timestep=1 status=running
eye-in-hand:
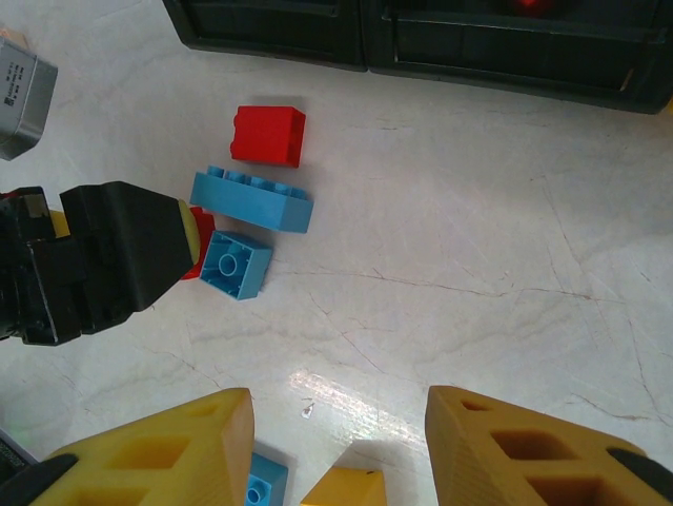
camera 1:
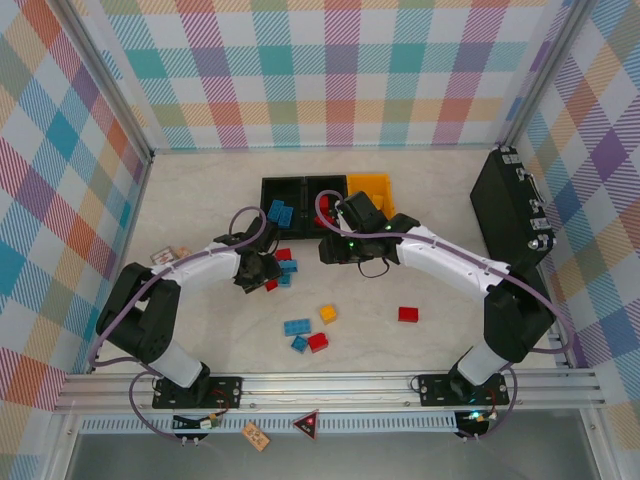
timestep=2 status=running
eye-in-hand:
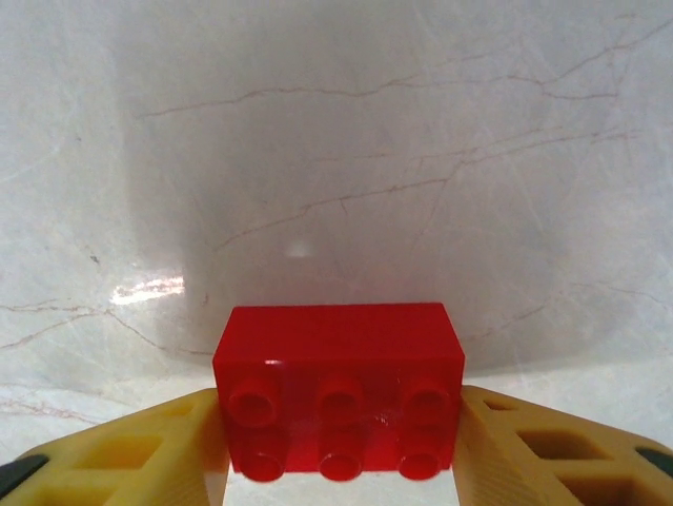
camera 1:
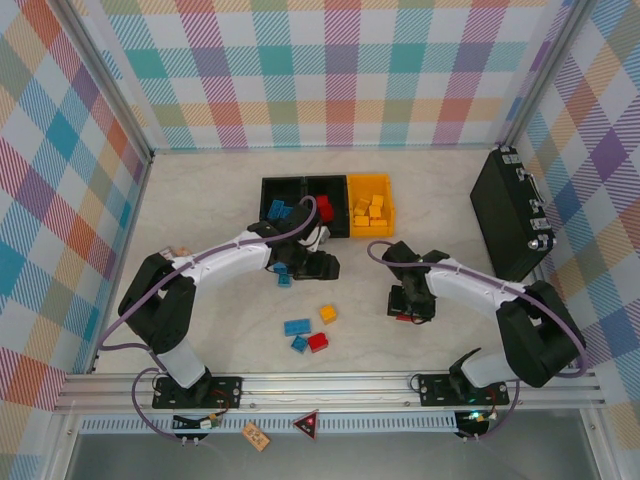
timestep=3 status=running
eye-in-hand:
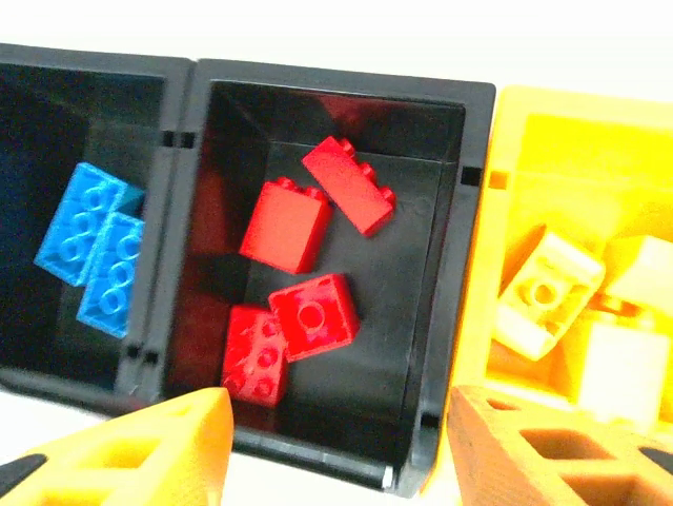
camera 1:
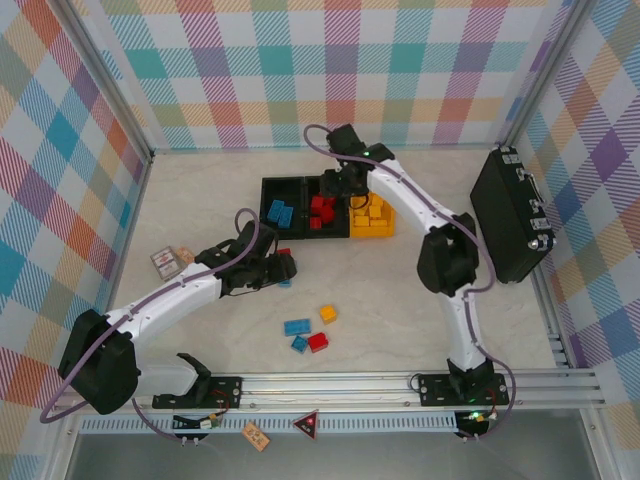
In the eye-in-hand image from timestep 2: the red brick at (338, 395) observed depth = 7.8 centimeters
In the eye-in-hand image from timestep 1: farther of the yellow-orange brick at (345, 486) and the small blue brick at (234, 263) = The small blue brick
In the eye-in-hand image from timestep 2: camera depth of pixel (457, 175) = 8.1 centimeters
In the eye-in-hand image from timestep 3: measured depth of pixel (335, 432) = 20.4 centimeters
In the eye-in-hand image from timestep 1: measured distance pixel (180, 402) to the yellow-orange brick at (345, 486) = 13.5 centimeters
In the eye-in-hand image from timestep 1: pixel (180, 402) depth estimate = 28.6 centimeters
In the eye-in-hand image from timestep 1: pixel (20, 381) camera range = 36.4 centimeters
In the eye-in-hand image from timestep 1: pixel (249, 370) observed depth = 26.1 centimeters
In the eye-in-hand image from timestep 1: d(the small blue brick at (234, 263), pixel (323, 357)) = 7.6 centimeters
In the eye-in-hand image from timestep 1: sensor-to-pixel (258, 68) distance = 25.7 centimeters
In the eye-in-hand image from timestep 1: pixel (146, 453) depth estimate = 7.1 centimeters
